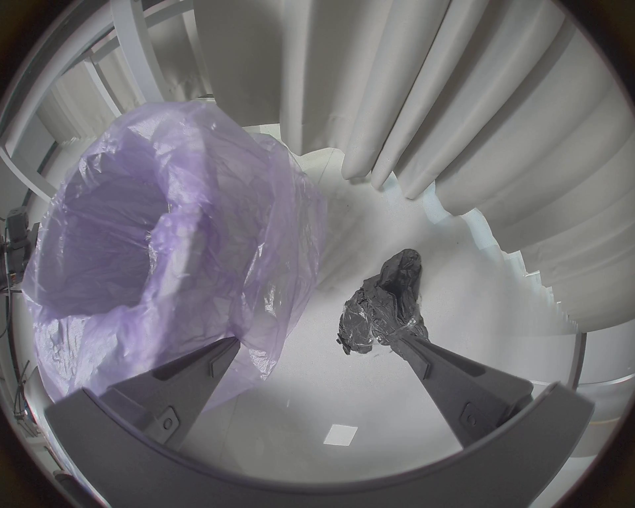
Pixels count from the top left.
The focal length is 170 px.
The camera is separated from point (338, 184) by 357 mm.
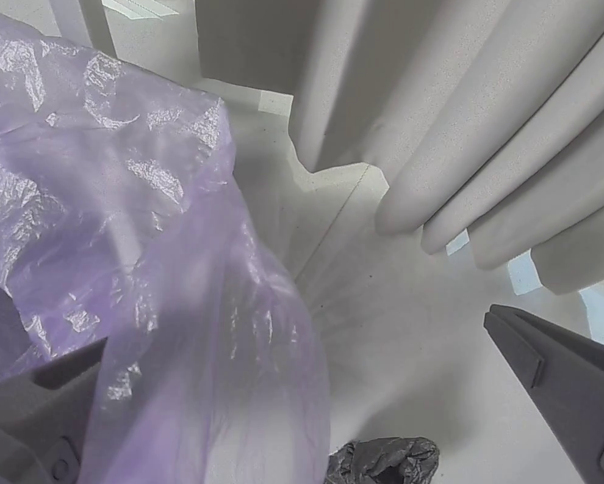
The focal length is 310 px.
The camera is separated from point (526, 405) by 351 mm.
